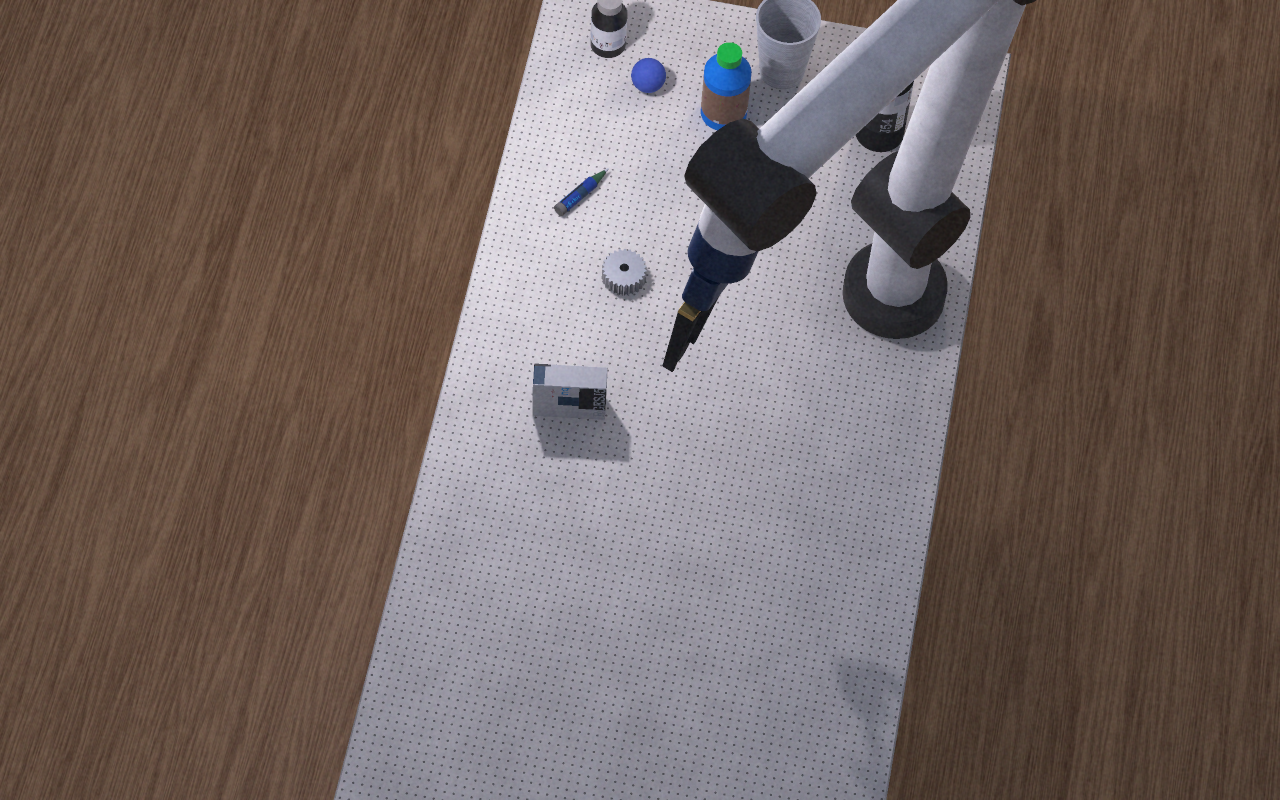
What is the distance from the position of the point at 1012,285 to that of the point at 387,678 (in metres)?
1.382

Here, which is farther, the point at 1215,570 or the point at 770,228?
the point at 1215,570

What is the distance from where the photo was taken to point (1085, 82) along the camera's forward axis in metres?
4.694

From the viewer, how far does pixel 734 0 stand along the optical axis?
15.571ft

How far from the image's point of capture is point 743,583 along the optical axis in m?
3.567

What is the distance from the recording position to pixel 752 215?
10.476ft

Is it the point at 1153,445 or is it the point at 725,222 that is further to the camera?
the point at 1153,445

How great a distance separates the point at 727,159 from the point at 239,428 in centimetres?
134.1

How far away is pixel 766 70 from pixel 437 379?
30.57 inches

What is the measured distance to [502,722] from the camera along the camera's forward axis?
3.473m

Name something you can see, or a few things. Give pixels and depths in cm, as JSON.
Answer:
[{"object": "box", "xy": [569, 391], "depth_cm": 361.2}, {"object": "ball", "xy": [648, 75], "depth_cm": 386.2}]

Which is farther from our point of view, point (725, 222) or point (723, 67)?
point (723, 67)

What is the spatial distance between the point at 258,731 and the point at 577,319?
2.574 ft

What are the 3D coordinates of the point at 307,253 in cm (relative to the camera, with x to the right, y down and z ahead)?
(-47.1, -20.7, 449.9)

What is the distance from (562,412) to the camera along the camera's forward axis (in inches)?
143.89

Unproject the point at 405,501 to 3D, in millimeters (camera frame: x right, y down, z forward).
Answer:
(-318, 138, 4307)

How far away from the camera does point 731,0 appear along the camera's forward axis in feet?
15.570

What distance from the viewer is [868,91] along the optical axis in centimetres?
321.6
